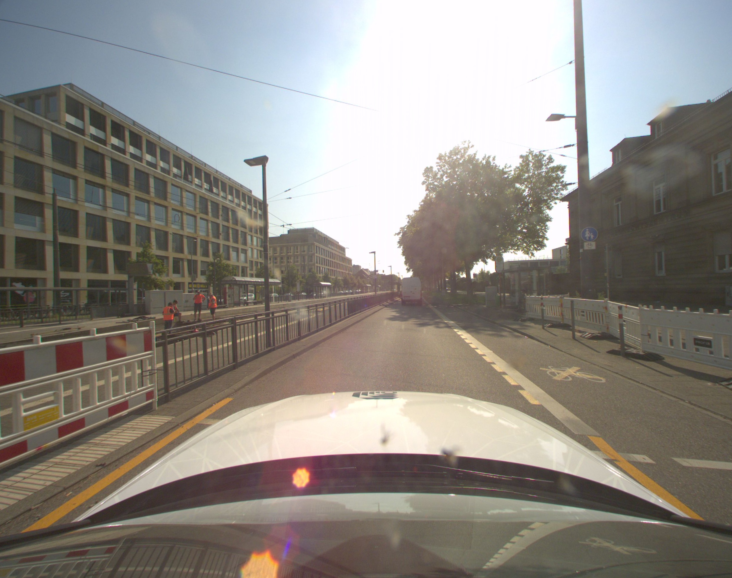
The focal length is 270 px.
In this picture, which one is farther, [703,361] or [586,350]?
[586,350]

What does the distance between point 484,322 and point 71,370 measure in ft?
42.2

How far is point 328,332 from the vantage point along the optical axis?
358 inches

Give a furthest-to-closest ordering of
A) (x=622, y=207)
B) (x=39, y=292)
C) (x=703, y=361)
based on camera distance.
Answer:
(x=39, y=292), (x=622, y=207), (x=703, y=361)

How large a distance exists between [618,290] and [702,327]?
1999 centimetres

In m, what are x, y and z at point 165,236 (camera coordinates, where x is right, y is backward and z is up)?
(-30.54, -40.70, 7.41)

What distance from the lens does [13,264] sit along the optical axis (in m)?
25.0

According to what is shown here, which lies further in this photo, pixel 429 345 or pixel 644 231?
pixel 644 231

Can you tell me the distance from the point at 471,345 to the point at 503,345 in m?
0.87

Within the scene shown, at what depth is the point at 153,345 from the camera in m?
3.49

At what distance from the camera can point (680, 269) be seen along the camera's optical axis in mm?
15517

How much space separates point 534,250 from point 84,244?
175 ft

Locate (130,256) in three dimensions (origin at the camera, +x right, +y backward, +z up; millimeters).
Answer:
(-31065, -35393, 3991)

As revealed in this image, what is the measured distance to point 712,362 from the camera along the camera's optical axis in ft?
15.5

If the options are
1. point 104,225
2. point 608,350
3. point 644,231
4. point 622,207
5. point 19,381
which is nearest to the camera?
point 19,381

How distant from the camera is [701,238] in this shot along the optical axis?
14.3m

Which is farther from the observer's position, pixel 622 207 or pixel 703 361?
pixel 622 207

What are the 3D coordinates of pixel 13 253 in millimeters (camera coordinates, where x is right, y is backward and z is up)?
(-32736, -25047, 3044)

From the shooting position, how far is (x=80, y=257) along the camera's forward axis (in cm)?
3003

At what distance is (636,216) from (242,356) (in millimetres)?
25114

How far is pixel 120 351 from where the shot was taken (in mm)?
3084

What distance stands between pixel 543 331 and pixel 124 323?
18.8 metres

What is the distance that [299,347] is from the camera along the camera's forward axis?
667cm
